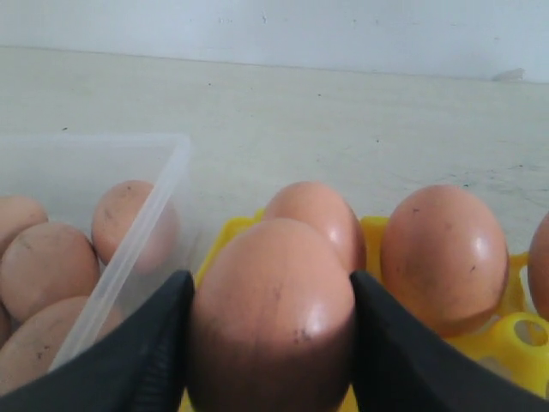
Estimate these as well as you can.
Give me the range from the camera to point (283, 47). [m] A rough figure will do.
0.42 m
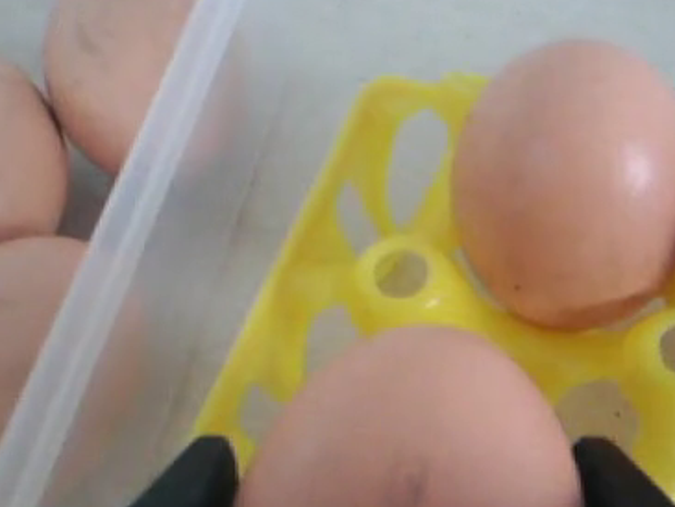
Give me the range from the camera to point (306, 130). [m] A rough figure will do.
0.23 m
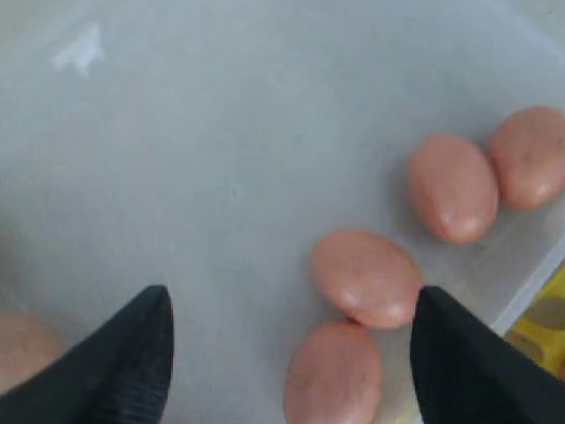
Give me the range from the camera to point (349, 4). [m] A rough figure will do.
0.30 m
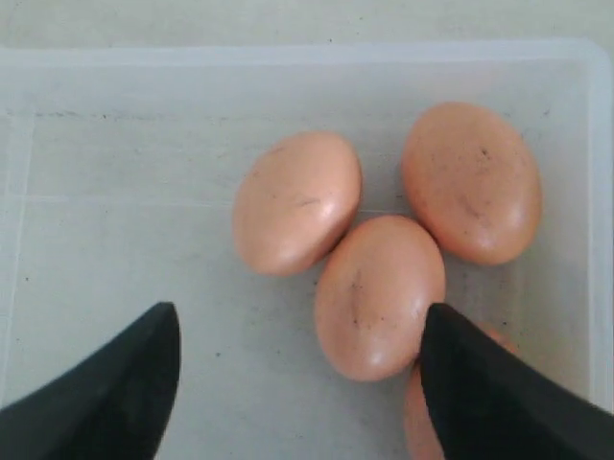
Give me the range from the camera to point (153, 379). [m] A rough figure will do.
0.10 m
